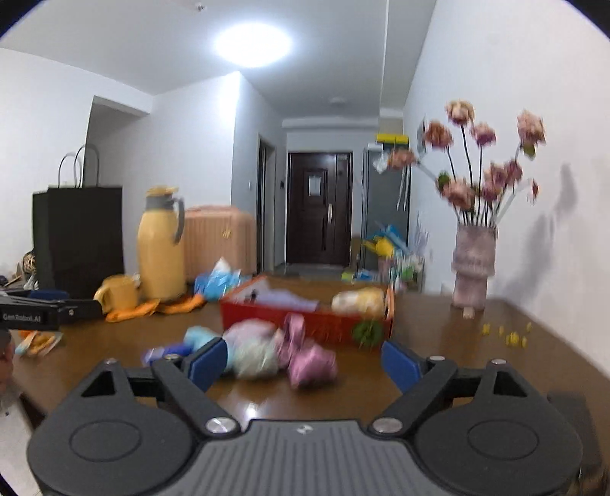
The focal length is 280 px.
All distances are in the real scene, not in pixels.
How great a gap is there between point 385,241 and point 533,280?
2.270m

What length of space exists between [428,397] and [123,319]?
2.240 feet

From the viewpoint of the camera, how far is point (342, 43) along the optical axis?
2034 millimetres

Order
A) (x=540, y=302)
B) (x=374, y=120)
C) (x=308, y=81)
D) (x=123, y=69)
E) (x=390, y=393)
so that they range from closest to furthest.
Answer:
(x=390, y=393) → (x=540, y=302) → (x=123, y=69) → (x=308, y=81) → (x=374, y=120)

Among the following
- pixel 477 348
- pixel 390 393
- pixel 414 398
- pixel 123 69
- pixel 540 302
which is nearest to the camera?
pixel 414 398

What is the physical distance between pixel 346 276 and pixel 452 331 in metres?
3.086

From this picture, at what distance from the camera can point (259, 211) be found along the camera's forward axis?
13.131 feet

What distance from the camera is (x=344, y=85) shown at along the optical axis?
3025 mm

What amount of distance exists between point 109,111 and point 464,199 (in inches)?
177.25

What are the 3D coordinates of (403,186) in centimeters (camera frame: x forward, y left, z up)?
(303.2, -112.6, 102.4)

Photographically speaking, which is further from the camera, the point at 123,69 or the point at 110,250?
the point at 123,69

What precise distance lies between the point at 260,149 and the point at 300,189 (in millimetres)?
1360

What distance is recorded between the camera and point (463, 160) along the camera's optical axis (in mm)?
1251

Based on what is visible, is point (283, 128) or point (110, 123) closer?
point (110, 123)

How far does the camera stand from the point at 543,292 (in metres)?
0.580

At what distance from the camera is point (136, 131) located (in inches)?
119.44

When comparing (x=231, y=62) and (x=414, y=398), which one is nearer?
(x=414, y=398)

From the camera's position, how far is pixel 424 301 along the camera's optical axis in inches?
30.57

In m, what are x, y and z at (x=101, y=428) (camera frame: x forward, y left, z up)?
(0.043, 0.045, -0.033)

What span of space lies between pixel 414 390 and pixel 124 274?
0.832 meters

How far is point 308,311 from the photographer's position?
0.491m

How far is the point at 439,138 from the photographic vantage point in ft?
1.873

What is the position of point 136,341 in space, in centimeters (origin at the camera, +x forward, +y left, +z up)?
(47.1, 33.0, -12.8)
